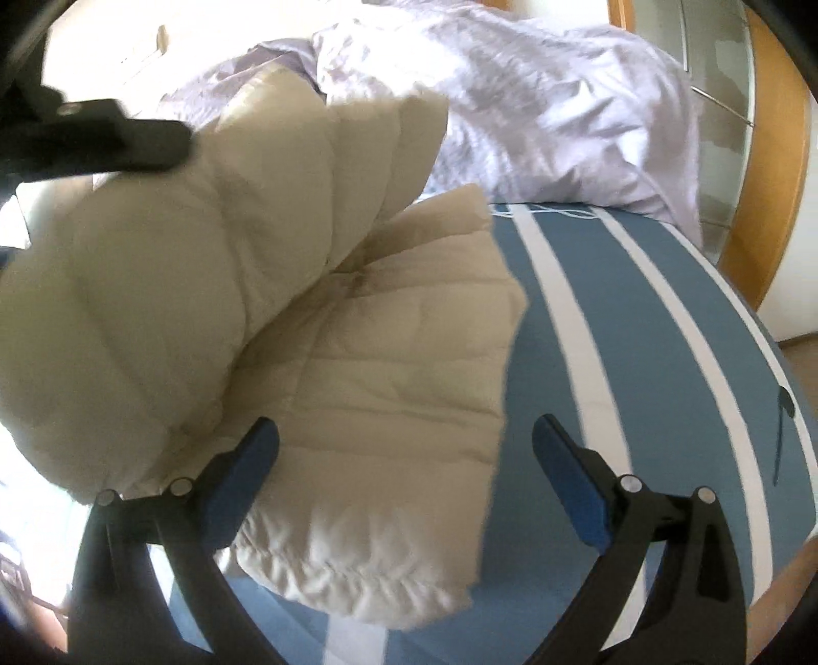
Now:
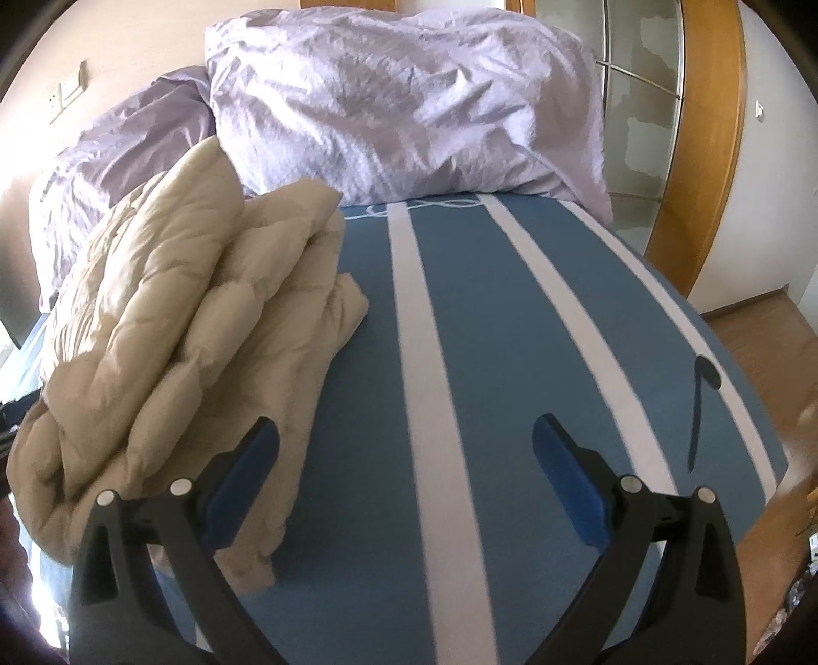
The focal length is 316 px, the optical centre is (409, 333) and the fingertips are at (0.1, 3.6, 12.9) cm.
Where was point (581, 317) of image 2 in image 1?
[700, 340]
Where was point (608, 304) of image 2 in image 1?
[716, 330]
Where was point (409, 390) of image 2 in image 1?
[579, 400]
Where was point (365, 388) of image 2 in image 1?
[539, 394]
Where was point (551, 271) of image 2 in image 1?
[671, 293]
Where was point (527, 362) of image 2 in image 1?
[668, 378]
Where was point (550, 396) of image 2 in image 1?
[687, 412]
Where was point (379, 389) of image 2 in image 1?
[553, 396]
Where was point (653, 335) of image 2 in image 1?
[749, 363]
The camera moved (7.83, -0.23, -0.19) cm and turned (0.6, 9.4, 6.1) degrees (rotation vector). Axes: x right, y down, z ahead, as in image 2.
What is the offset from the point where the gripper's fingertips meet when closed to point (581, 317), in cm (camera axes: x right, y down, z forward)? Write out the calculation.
Same point in image 1: (700, 340)
Lens distortion: too large to triangulate
Depth by eye ~ 22.0 cm
Right of the camera ~ 13.4 cm
Down from the camera ~ -1.3 cm
From the fingertips = (right, down, depth) - fingertips = (13.4, -1.3, 22.0) - (0.1, 3.6, 12.9) = (13.3, -4.9, 9.1) cm
Between the fingers? no
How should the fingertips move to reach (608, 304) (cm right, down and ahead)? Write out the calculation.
Same point in image 1: (716, 330)
Lens distortion: too large to triangulate
Depth by eye ~ 23.0 cm
Right of the camera ~ 17.0 cm
Down from the camera ~ -2.5 cm
From the fingertips = (right, down, depth) - fingertips = (17.0, -2.5, 23.0) - (0.1, 3.6, 12.9) = (16.9, -6.1, 10.1) cm
Between the fingers? no
